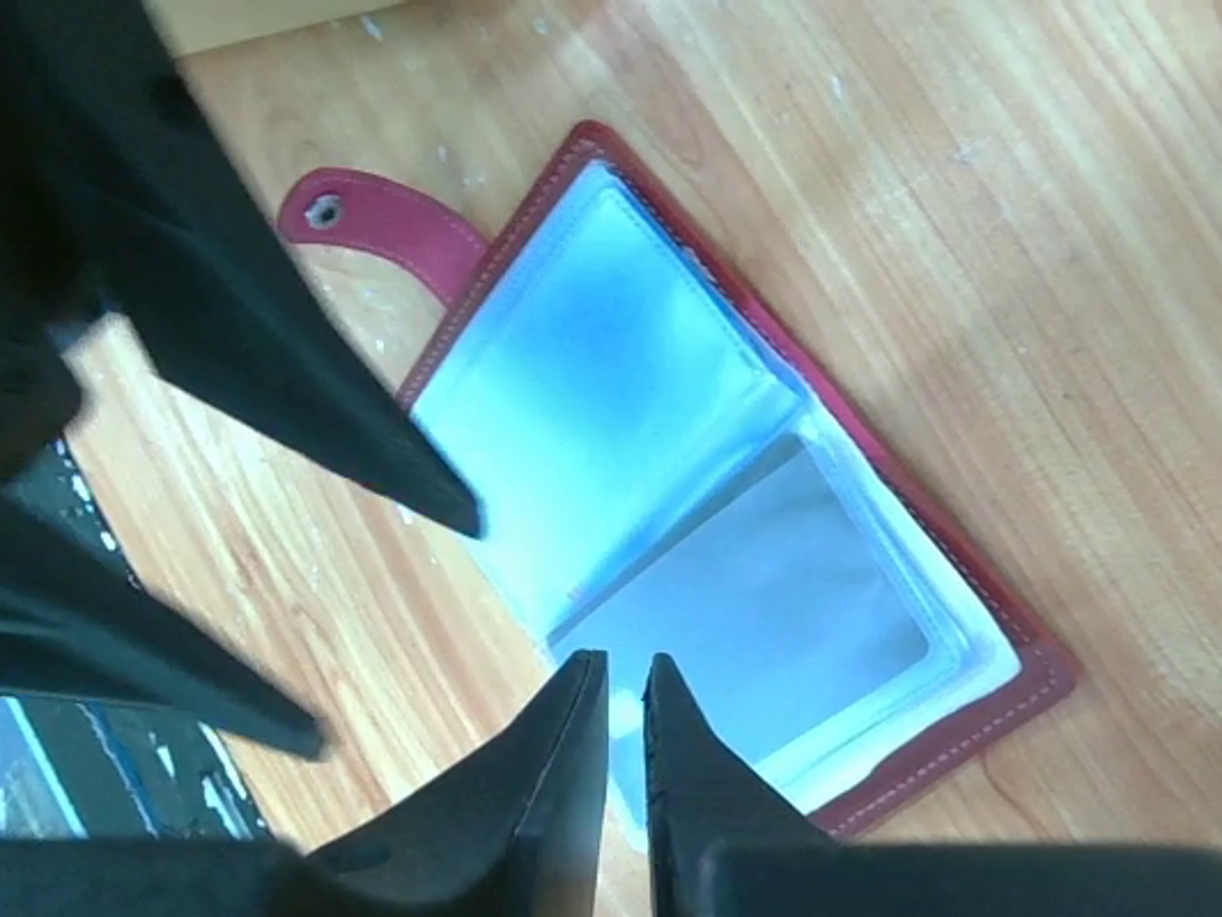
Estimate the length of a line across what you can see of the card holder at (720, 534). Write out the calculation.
Physical span ≈ 15.9 cm
Edges: (508, 226), (892, 806)
Span in the image = √((892 - 508)² + (806 - 226)²) = 696 px
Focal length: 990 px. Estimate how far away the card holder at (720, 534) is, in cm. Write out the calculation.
Distance from the camera = focal length · physical span / span in the image = 990 · 15.9 / 696 = 22.6 cm
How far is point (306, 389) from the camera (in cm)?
15.9
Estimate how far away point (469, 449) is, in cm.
24.6
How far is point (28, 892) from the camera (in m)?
0.033
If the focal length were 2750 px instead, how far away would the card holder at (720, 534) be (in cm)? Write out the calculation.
Distance from the camera = focal length · physical span / span in the image = 2750 · 15.9 / 696 = 62.8 cm
